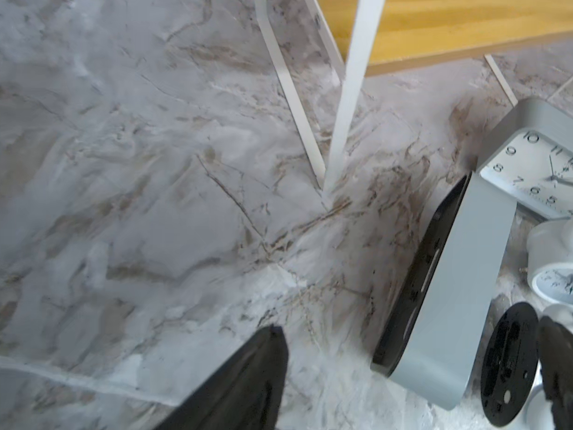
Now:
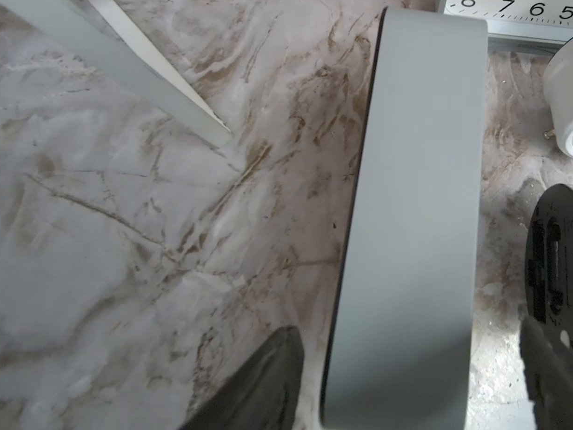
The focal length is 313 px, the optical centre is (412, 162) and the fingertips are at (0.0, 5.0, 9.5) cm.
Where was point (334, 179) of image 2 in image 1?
[383, 241]
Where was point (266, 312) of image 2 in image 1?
[313, 312]
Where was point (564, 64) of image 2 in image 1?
[544, 232]
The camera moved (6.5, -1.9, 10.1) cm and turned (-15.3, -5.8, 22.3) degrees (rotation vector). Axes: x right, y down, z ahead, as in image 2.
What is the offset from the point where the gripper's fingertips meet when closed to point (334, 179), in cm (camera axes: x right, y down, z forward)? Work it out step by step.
Same point in image 1: (383, 241)
Lens distortion: small
Without the rotation = (383, 241) rotated by (15.3, 5.8, -22.3) degrees = (430, 157)
Parallax in x = 430 - 334 = 96 px
Pixels from centre = 430 - 412 = 18 px
Depth = (focal length · move right - pixels from centre · move ahead) / parallax = (313 · 6.5 - 18 · 10.1) / 96 = (2034.5 - 181.8) / 96 = 1852.7 / 96 = 19.3 cm
Right of the camera = (x - centre x) · depth / focal length = (334 - 412) · 19.3 / 313 = -4.8 cm
Down from the camera = (y - centre y) · depth / focal length = (179 - 162) · 19.3 / 313 = 1.0 cm
From the fingertips = (right, down, depth) - fingertips = (-4.8, 1.0, 19.3) - (0.0, 5.0, 9.5) = (-4.8, -4.0, 9.8) cm
Between the fingers? no
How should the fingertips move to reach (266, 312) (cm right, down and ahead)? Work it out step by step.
Same point in image 1: (313, 312)
Lens distortion: small
Without the rotation = (313, 312) rotated by (15.3, 5.8, -22.3) degrees = (395, 236)
Parallax in x = 395 - 266 = 129 px
Pixels from centre = 395 - 412 = -17 px
Depth = (focal length · move right - pixels from centre · move ahead) / parallax = (313 · 6.5 - (-17) · 10.1) / 129 = (2034.5 - (-171.7)) / 129 = 2206.2 / 129 = 17.1 cm
Right of the camera ≈ -8.0 cm
Down from the camera ≈ 7.7 cm
From the fingertips = (right, down, depth) - fingertips = (-8.0, 7.7, 17.1) - (0.0, 5.0, 9.5) = (-8.0, 2.7, 7.6) cm
Between the fingers? no
